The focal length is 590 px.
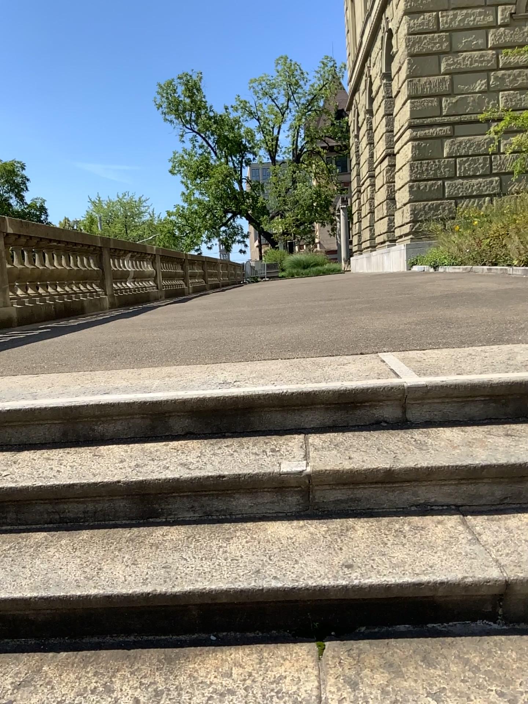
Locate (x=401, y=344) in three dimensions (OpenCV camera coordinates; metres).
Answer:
(0.59, 0.00, 2.51)

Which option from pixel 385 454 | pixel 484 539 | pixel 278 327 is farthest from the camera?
pixel 278 327

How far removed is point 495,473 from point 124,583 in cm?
98

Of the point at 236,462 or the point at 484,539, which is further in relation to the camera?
the point at 236,462

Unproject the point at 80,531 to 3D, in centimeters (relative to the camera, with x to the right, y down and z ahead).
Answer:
(-51, 52, 162)

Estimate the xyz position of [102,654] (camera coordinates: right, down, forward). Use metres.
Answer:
(-0.37, 0.71, 1.34)

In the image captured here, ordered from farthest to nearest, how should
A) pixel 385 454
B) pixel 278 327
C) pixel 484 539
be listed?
pixel 278 327, pixel 385 454, pixel 484 539

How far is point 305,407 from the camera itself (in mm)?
1888

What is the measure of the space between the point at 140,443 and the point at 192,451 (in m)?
0.21

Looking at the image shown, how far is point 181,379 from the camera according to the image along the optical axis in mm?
2041

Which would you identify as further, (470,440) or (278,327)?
(278,327)

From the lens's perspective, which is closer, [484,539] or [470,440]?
[484,539]

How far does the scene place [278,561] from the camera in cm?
136

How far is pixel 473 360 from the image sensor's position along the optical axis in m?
2.16

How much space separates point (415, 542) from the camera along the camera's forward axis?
4.67 feet

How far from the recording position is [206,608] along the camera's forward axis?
4.45ft

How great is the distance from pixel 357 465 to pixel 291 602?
0.41m

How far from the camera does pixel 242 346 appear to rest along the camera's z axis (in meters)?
2.70

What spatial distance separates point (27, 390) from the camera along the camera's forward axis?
2.02m

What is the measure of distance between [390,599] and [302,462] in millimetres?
438

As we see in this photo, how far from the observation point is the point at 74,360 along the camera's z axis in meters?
2.72

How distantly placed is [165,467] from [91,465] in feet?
0.73

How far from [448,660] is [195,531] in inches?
26.6
